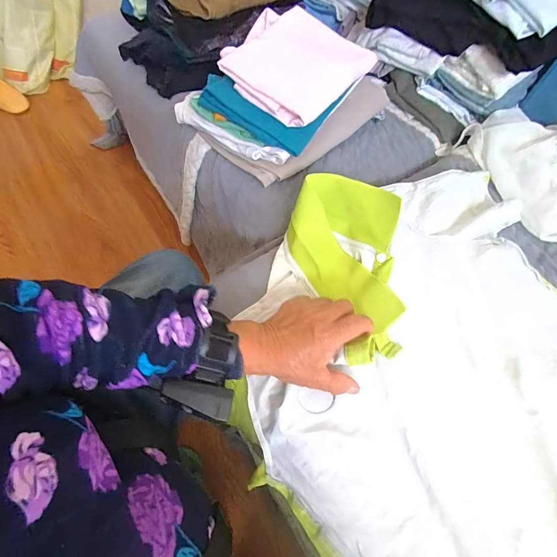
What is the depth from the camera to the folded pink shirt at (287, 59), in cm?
53.8
